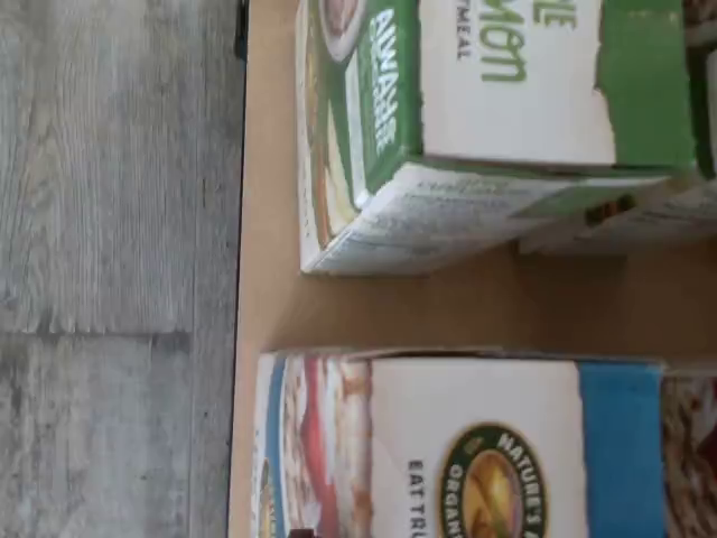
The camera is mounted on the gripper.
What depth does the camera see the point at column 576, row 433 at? 12.9 cm
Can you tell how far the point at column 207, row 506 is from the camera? 38.3 cm
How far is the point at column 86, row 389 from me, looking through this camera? 38.0 cm
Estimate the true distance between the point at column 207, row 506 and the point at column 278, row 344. 12.3 cm
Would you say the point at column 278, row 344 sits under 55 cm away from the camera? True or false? True
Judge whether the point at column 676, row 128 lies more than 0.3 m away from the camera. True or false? False
